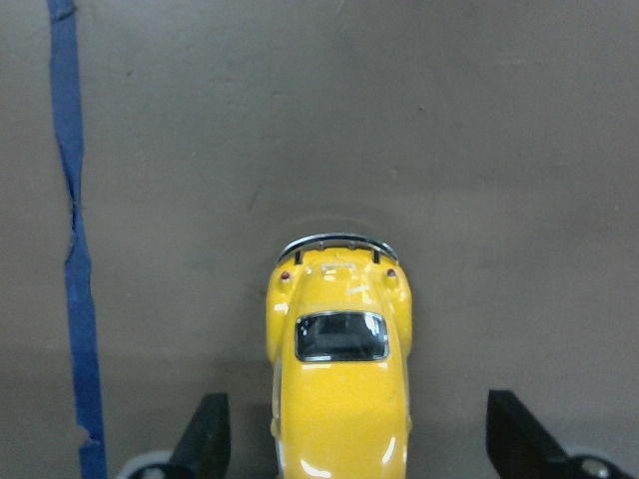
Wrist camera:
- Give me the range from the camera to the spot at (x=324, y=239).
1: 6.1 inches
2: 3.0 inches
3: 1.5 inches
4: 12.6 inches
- 1
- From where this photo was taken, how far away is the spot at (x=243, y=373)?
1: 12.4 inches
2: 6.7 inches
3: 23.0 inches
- 2
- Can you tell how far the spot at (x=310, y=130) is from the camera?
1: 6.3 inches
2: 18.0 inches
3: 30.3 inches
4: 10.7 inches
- 1
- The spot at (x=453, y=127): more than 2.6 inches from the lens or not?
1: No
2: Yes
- 2
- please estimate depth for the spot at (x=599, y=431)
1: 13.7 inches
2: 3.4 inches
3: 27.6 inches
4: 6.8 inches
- 4
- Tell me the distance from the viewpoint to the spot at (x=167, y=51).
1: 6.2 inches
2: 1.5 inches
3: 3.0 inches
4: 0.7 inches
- 1
